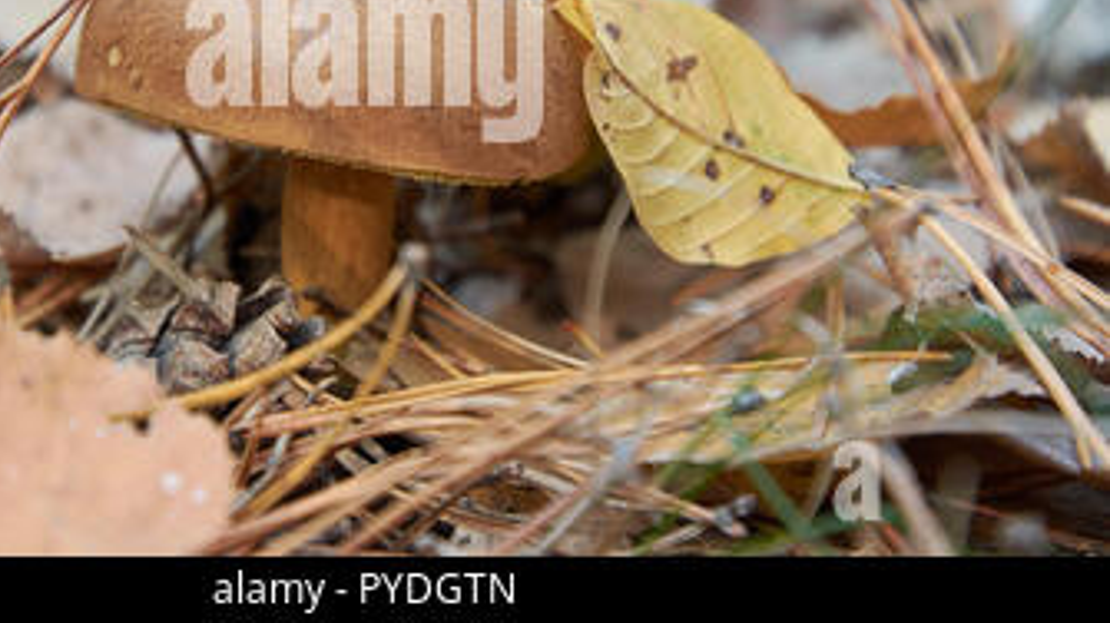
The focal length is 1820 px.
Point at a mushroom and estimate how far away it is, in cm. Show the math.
Position in the image: (336, 67)
Edges: (97, 1), (588, 134)
Apparent size = sqrt((588 - 97)^2 + (134 - 1)^2) = 509 px
Actual size: about 6.0 cm
Distance from the camera = focal length * actual size / apparent size = 1820 * 6.0 / 509 = 21.5 cm
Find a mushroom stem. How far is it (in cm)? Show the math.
Position in the image: (336, 230)
Edges: (333, 164), (346, 309)
Apparent size = sqrt((346 - 333)^2 + (309 - 164)^2) = 146 px
Actual size: about 1.9 cm
Distance from the camera = focal length * actual size / apparent size = 1820 * 1.9 / 146 = 23.7 cm
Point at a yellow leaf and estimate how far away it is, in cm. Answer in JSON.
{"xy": [707, 130], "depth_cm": 22.8}
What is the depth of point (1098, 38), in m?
0.315
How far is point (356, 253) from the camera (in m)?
0.241
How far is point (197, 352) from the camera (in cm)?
22.1
